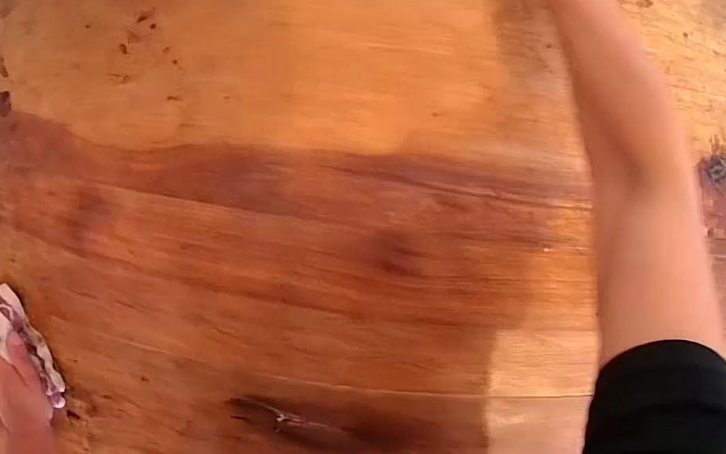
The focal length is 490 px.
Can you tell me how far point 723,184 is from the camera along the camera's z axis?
444 mm

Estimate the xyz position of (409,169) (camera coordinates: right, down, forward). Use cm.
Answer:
(4.2, -5.2, 44.1)

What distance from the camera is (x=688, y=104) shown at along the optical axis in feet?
1.455

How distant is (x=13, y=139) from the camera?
1.418 feet

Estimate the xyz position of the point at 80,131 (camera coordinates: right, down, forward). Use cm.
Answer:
(-29.2, -8.9, 43.4)

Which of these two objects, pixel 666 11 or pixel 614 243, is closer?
pixel 614 243

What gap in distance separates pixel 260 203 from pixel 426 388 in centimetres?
23.5

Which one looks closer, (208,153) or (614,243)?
(614,243)

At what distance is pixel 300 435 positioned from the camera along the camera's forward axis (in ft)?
1.457

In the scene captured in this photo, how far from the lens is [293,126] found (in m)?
0.437

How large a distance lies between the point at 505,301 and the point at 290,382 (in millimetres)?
214

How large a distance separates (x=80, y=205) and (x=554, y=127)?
1.586 ft

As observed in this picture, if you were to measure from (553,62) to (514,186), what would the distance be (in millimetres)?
132

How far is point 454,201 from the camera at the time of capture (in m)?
0.441

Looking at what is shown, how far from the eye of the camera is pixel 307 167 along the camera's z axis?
1.440 feet

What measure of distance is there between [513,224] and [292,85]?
24.6cm

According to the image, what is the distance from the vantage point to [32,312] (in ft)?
1.452

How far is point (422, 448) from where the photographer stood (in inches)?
17.63

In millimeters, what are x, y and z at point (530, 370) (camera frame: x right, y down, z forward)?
(164, 146, 445)

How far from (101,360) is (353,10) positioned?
0.441 m
